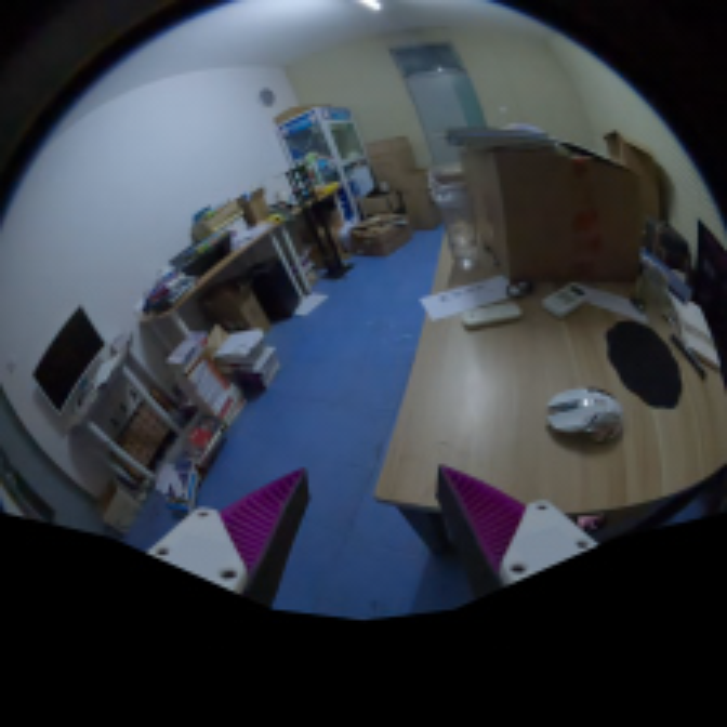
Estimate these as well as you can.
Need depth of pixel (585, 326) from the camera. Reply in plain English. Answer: Roughly 16.1 inches.
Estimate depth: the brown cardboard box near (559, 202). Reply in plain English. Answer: It's roughly 15.6 inches from the lens.
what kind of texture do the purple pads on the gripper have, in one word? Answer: ridged
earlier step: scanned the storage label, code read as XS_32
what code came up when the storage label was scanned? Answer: it was XS_32
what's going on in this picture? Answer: it's a fisheye view of a cluttered office with a blue floor, desks, cardboard boxes and piles of books, with a gripper's two jaws at the bottom.
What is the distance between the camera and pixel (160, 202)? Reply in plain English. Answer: Its depth is about 58.7 inches.
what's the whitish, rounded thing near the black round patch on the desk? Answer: it's a computer mouse.
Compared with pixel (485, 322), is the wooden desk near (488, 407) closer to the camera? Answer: Yes
